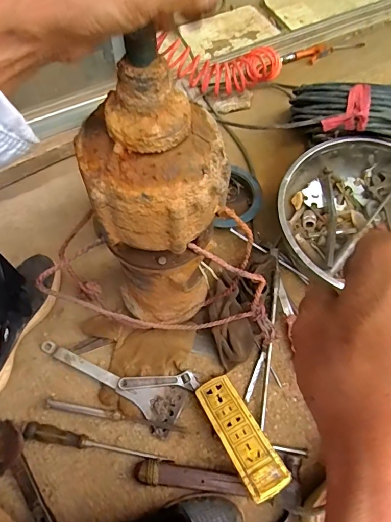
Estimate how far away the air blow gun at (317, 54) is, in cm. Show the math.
Edge pixels: (281, 58), (364, 43)
Real span across the line of sight: about 24.8 cm
Span in the image = sqrt((364 - 281)^2 + (58 - 43)^2) = 84 px
Focal length: about 390 px
Distance from the camera = focal length * real span / span in the image = 390 * 24.8 / 84 = 115.1 cm
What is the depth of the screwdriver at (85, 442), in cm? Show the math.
Edge pixels: (22, 430), (169, 460)
Real span across the line of sight: about 23.9 cm
Span in the image = sqrt((169 - 22)^2 + (460 - 430)^2) = 150 px
Distance from the camera = focal length * real span / span in the image = 390 * 23.9 / 150 = 62.1 cm
